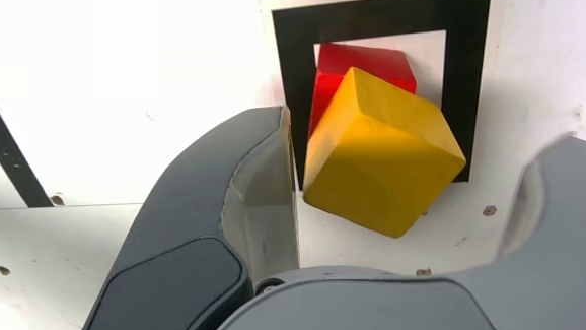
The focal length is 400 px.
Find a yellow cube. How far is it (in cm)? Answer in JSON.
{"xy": [383, 154], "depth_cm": 12.7}
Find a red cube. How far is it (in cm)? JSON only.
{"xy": [387, 65], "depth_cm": 17.1}
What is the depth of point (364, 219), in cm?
14.4
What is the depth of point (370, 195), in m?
0.14
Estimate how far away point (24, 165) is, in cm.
25.0
